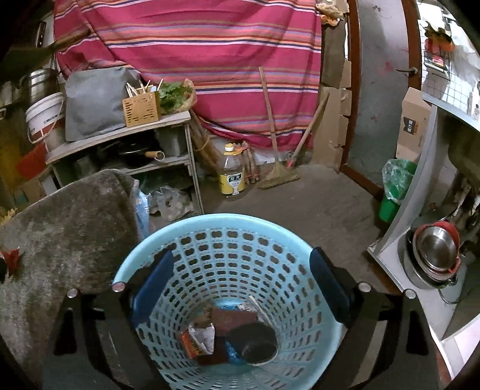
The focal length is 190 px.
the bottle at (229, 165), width 146 millimeters
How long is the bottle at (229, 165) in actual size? 325 millimeters
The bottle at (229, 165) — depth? 1041 millimeters
